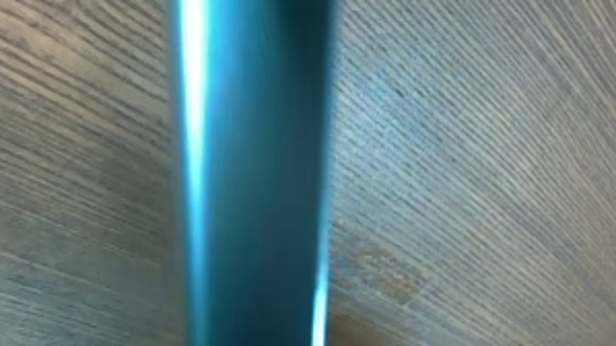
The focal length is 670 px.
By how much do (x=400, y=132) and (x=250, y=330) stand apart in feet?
0.600

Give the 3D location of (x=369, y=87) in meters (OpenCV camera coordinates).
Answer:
(0.019, -0.027, 0.213)

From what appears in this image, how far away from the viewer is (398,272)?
27.3 cm

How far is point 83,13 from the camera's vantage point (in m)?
0.158

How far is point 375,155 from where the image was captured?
0.231m

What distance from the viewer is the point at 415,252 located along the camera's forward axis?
10.64 inches

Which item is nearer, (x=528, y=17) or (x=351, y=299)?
(x=528, y=17)

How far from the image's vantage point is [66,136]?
0.570 feet

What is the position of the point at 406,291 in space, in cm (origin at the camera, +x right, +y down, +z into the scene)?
(4.1, 4.9, 28.3)

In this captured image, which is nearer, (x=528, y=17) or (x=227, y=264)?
(x=227, y=264)

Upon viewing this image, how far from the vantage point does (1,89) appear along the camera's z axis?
0.520 ft

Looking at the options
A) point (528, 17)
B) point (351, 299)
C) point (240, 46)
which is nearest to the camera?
point (240, 46)

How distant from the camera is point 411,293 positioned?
0.285 m

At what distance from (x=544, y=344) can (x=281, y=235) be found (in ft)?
1.161

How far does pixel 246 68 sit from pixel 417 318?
0.266m

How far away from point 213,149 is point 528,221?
10.58 inches

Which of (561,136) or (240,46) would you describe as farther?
(561,136)

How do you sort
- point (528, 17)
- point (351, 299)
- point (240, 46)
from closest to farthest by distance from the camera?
point (240, 46)
point (528, 17)
point (351, 299)

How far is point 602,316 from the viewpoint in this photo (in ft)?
1.253

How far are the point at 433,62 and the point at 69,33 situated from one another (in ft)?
0.382

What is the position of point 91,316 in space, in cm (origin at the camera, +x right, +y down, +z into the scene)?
(-7.0, 4.6, 21.1)

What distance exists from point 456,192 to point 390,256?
3.5 centimetres

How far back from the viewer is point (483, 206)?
0.275m
